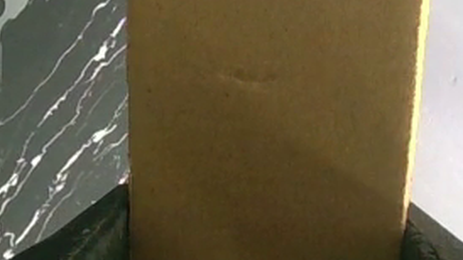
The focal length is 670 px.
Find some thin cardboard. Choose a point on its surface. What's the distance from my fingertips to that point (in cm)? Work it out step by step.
Where the fingertips would meet: pixel (260, 202), depth ~ 14.9 cm
Thin cardboard: pixel (277, 24), depth ~ 10.8 cm
Ahead = object depth - fingertip depth = 10.8 - 14.9 = -4.1 cm
Right of the fingertips ~ 0.3 cm
Down from the fingertips ~ -3.4 cm
Straight-line distance = sqrt(ahead**2 + right**2 + down**2) = sqrt((-4.1)**2 + 0.3**2 + (-3.4)**2) = 5.3 cm
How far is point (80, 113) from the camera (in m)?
0.361
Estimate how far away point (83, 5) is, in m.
0.294
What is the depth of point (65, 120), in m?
0.352
